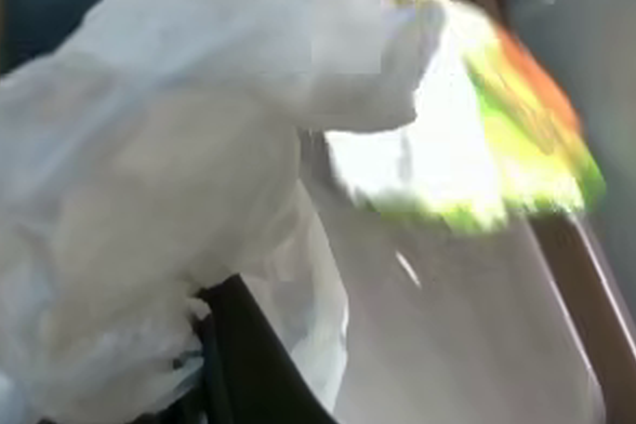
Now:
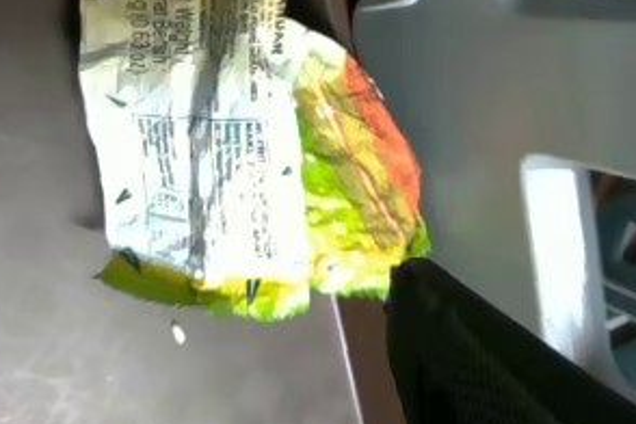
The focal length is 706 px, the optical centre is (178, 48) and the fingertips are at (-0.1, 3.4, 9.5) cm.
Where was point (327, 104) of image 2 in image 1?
[494, 72]
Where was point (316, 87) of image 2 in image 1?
[483, 60]
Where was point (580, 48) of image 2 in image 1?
out of view
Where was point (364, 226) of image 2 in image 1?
[534, 146]
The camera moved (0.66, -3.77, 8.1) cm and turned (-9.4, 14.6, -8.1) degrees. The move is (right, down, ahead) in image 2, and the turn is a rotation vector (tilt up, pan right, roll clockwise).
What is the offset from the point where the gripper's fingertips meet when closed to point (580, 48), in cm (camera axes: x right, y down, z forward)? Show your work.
Match in image 1: out of view, so can't triangulate
Estimated depth ≈ 13.7 cm
Right of the camera = (x − centre x) × depth / focal length = (580 − 178) × 13.7 / 706 = 7.8 cm
Down from the camera = (y − centre y) × depth / focal length = (48 − 48) × 13.7 / 706 = 0.0 cm
From the fingertips = (right, down, depth) − fingertips = (7.8, 0.0, 13.7) − (-0.1, 3.4, 9.5) = (7.9, -3.4, 4.2) cm
Would the fingertips close on that exact spot? no
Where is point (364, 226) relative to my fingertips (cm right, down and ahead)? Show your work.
Match in image 1: (534, 146)
Lens distortion: small
Without the rotation = (534, 146) rotated by (9.4, -14.6, 8.1) degrees = (320, 58)
Parallax in y = 58 − 226 = -168 px
Pixels from centre = 58 − 48 = 10 px
Depth = (focal length × move down − pixels from centre × move ahead) / parallax = (706 × (-3.77) − 10 × 8.1) / (-168) = (-2661.62 − 81) / (-168) = -2742.62 / (-168) = 16.3 cm
Right of the camera = (x − centre x) × depth / focal length = (364 − 178) × 16.3 / 706 = 4.3 cm
Down from the camera = (y − centre y) × depth / focal length = (226 − 48) × 16.3 / 706 = 4.1 cm
From the fingertips = (right, down, depth) − fingertips = (4.3, 4.1, 16.3) − (-0.1, 3.4, 9.5) = (4.4, 0.7, 6.8) cm
Would the fingertips close on that exact spot? no
